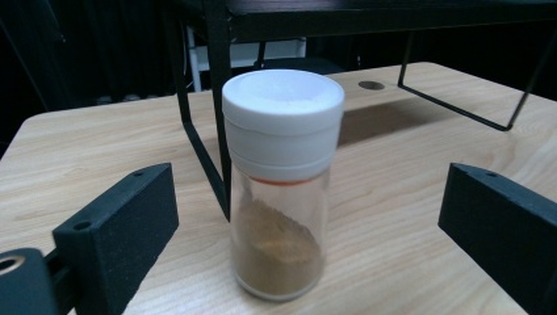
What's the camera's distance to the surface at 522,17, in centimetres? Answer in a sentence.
From the lens, the surface at 522,17 is about 29.6 centimetres away.

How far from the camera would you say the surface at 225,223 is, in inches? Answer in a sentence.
The camera sees the surface at 225,223 at a depth of 10.6 inches.

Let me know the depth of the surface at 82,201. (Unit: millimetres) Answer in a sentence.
The surface at 82,201 lies at roughly 282 millimetres from the camera.

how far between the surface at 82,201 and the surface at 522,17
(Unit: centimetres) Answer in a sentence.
The actual distance between the surface at 82,201 and the surface at 522,17 is close to 48.9 centimetres.

